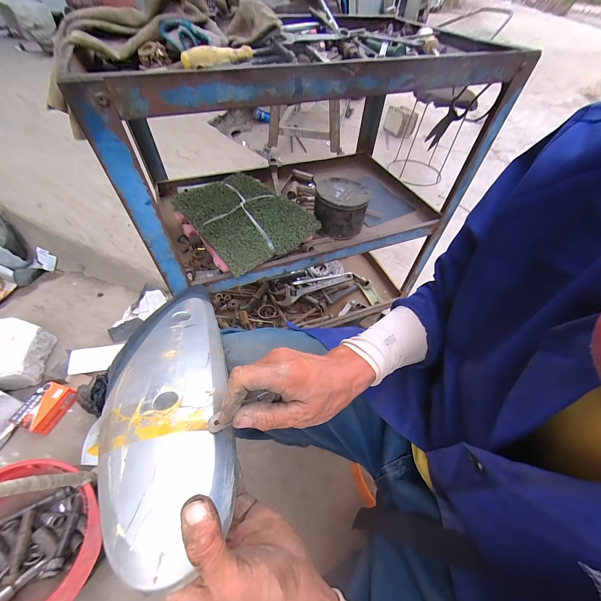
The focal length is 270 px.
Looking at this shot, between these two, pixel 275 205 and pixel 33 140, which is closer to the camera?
pixel 275 205

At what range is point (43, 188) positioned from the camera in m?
1.066

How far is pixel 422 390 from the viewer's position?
37.2cm

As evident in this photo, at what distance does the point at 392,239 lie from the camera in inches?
24.84

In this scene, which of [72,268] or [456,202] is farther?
[72,268]

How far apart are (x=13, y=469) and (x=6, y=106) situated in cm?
168.0

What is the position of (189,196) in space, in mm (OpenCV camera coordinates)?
(-262, -244, 627)

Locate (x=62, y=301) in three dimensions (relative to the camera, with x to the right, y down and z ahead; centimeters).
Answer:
(-86.5, 0.4, 96.7)

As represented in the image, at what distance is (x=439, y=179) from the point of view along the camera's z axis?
1.837 metres

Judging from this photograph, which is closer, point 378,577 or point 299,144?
point 378,577

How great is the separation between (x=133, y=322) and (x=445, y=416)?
3.186ft

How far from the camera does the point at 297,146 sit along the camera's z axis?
1.978 metres

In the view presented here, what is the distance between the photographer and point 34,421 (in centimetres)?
66.4

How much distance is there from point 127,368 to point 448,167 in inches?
94.88

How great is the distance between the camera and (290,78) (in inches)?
12.27

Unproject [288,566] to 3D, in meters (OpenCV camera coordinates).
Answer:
(-0.009, 0.201, 0.201)

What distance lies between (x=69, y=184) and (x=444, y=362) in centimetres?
152.1

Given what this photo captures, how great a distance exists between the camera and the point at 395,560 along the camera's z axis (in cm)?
31.8

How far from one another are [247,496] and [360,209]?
1.852 ft

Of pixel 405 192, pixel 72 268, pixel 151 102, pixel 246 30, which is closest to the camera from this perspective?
pixel 151 102

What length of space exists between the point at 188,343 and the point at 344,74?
386 mm

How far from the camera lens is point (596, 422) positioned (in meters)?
0.161

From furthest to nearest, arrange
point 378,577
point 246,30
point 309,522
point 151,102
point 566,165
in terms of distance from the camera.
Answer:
point 309,522 > point 246,30 > point 378,577 > point 151,102 > point 566,165
